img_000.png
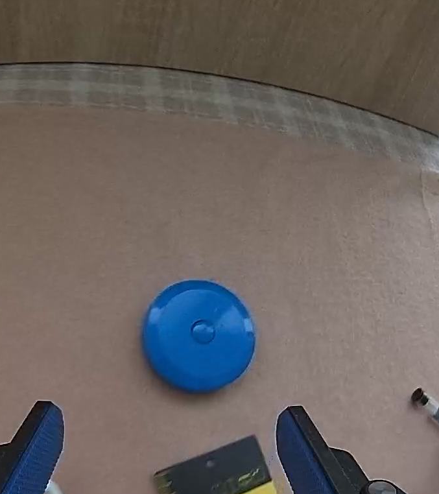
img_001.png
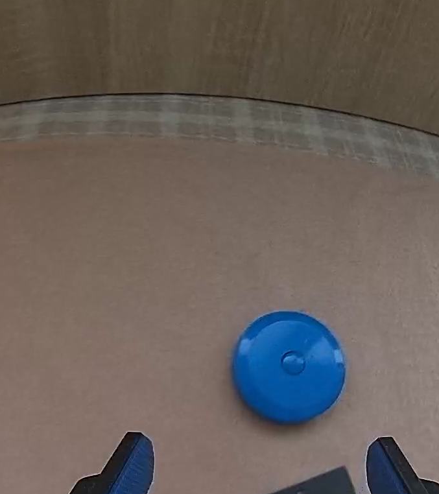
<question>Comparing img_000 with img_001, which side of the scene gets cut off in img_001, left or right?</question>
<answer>right</answer>
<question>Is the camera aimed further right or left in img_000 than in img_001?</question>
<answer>right</answer>
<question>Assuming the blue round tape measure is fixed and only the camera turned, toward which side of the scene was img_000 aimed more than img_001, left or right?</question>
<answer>right</answer>
